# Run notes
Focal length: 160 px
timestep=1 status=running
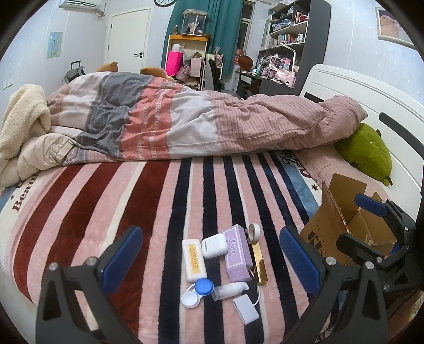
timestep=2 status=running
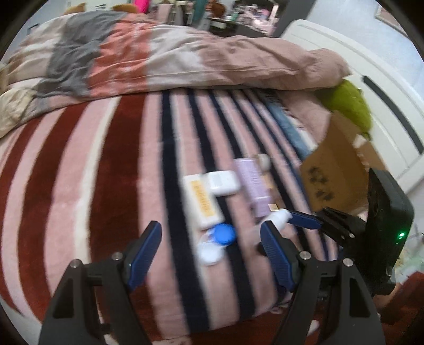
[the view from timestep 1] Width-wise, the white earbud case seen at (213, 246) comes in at 4.8 centimetres.
